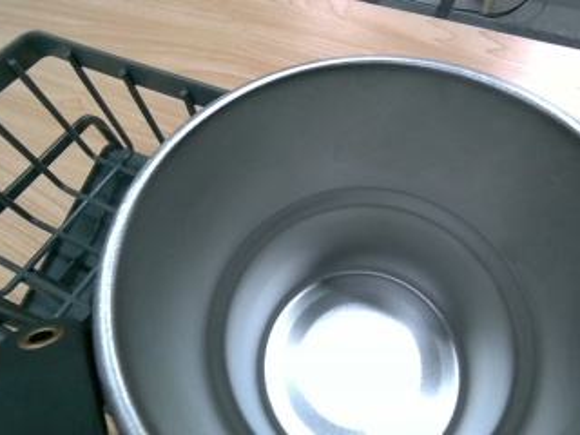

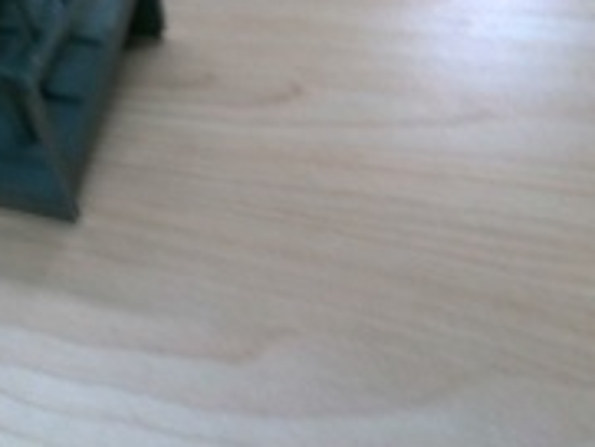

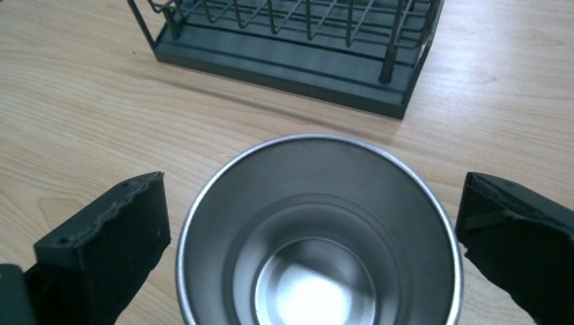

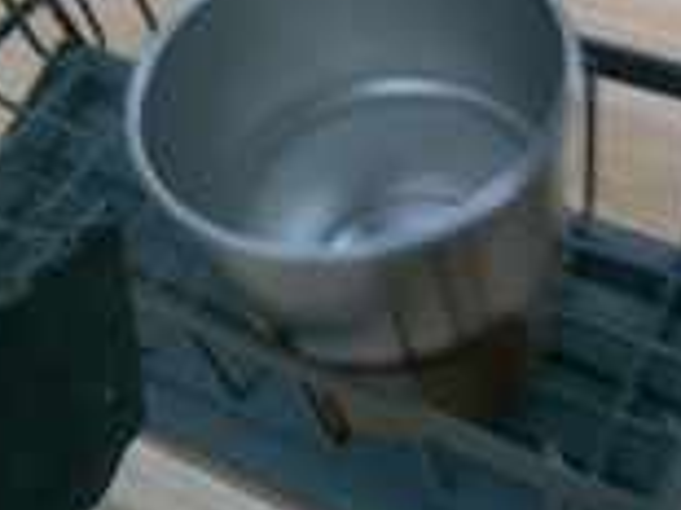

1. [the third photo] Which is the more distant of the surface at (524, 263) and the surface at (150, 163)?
The surface at (150, 163)
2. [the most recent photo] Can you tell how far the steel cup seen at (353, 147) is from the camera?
0.225m
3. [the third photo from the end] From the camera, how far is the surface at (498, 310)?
0.210m
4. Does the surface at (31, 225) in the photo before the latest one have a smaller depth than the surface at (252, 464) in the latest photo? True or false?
True
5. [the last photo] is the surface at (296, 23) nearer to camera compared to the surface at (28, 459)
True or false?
False
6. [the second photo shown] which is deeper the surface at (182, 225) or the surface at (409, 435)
The surface at (182, 225)
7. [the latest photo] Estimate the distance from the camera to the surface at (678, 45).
0.324m
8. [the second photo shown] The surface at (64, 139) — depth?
0.221m
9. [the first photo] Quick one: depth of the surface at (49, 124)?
0.288m
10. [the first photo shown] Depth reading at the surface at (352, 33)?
0.303m
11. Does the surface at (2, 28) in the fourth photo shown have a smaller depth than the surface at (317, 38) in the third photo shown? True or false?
False
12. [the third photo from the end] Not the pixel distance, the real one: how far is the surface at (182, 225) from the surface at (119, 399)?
0.060m
